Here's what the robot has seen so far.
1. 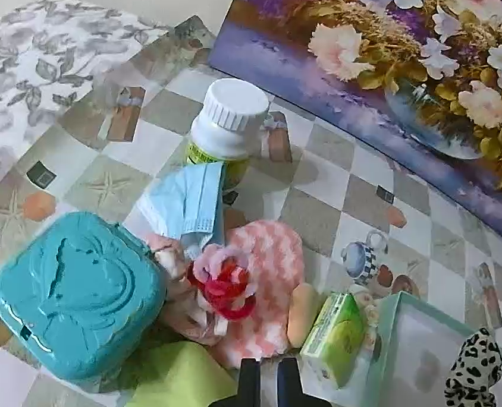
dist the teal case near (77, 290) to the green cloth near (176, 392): 4 inches
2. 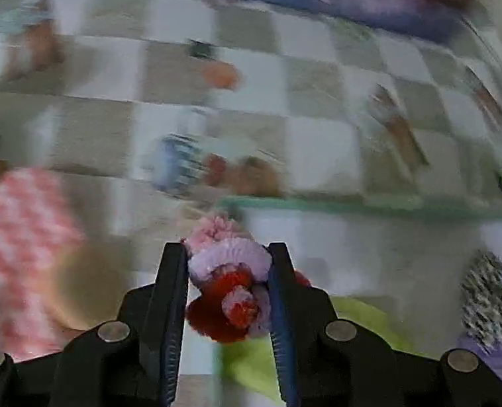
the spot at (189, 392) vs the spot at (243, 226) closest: the spot at (189, 392)
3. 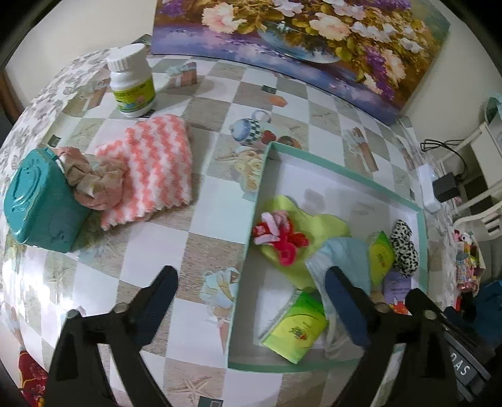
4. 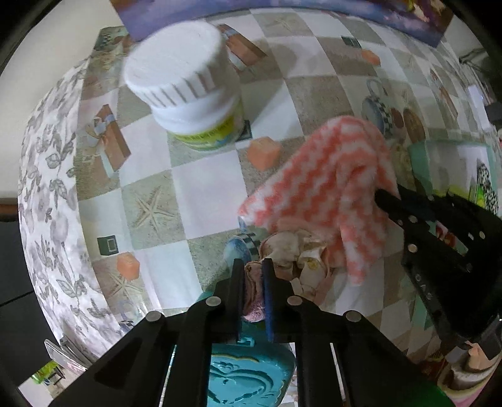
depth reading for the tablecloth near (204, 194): 6 inches
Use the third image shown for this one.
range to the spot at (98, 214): 7 inches
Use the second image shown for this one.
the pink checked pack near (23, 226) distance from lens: 9 inches
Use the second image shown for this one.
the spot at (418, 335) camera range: 11 inches
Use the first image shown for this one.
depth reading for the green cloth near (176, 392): 8 inches
